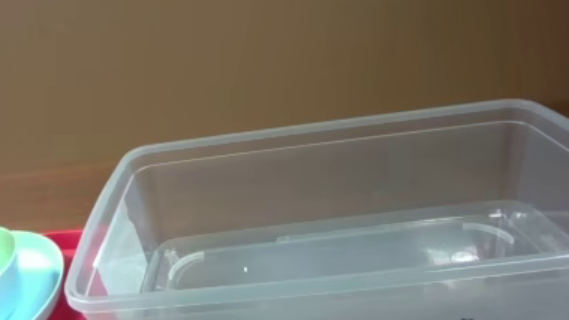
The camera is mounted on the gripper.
As for the spot at column 259, row 217 and the spot at column 346, row 18, the farther away is the spot at column 346, row 18.
The estimated distance from the spot at column 381, row 177 to the spot at column 259, row 217 is 104 mm.
Straight-line distance, the spot at column 346, row 18 to the spot at column 455, row 168: 244 mm.
Of the spot at column 270, row 301 and the spot at column 333, row 124, the one in front from the camera's view is the spot at column 270, row 301.
The z-distance from the camera to the spot at column 455, row 168 is 407 mm.
Along the camera's viewing axis, the spot at column 494, row 178 is 414 mm out.
The distance from the camera to the spot at column 381, row 177 is 404 mm.
A string stretched from the spot at column 333, row 124 to the spot at column 270, row 301 would measure 193 mm.
